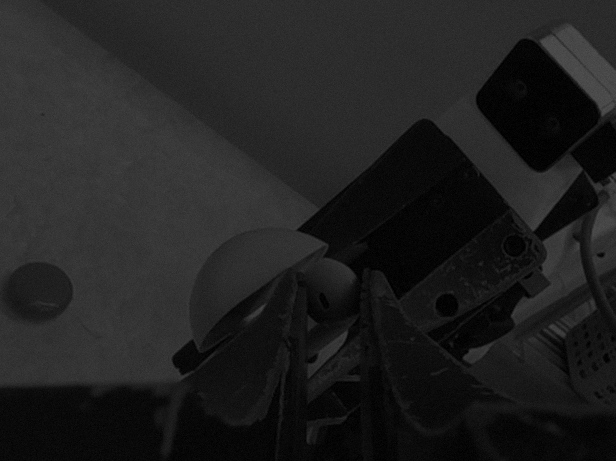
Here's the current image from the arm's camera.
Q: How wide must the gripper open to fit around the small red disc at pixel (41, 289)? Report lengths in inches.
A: around 1.9 in
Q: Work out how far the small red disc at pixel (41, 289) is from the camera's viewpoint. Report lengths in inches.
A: around 18.2 in
